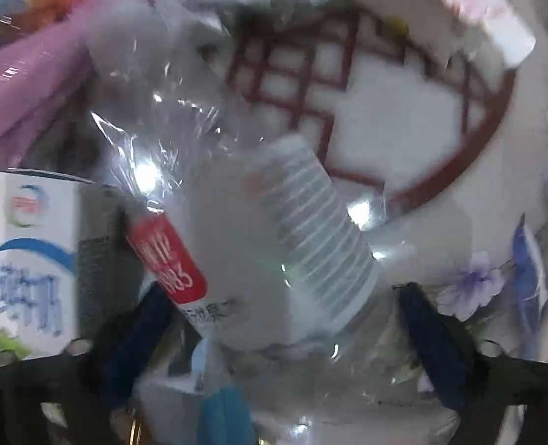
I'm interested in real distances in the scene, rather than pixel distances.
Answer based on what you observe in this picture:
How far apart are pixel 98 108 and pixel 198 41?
2.13 inches

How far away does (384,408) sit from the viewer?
0.130 meters

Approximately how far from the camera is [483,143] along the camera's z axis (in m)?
0.129

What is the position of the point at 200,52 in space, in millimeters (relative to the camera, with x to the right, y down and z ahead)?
(-34, -75, 117)

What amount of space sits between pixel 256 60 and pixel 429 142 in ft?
0.287

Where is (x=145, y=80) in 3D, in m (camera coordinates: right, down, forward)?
(-0.056, -0.060, 0.111)

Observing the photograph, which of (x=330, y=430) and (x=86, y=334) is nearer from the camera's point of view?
(x=86, y=334)

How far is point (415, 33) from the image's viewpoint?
0.395 ft

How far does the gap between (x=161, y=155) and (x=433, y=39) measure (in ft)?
0.466

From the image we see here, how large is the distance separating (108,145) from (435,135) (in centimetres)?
15.0

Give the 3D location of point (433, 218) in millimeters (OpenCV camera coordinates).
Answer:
(74, -1, 128)

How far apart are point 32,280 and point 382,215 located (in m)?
0.139

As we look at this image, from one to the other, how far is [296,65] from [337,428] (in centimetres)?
17.8

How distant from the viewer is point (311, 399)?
12.7 centimetres

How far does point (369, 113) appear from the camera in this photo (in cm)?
12.3

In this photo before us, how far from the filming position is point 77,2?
0.102 meters

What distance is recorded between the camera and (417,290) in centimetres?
10.2

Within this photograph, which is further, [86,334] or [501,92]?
[501,92]

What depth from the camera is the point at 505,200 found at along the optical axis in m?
0.131

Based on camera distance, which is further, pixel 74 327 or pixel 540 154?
pixel 540 154

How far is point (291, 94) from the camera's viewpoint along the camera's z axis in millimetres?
120
